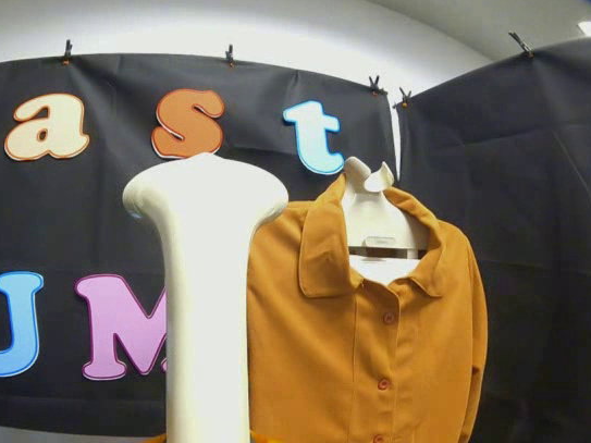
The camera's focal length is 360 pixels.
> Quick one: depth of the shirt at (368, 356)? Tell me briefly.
398 mm, roughly.
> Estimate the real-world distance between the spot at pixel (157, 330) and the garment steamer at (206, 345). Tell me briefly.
Somewhere around 816 mm.
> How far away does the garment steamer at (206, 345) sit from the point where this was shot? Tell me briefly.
112 mm from the camera.
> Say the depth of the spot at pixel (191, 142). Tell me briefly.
About 945 mm.
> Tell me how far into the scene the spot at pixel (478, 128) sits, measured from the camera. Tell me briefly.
Around 992 mm.
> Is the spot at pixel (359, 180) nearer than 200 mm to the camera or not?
No.
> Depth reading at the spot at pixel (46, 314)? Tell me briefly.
About 687 mm.
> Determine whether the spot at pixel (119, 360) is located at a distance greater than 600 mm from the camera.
Yes.
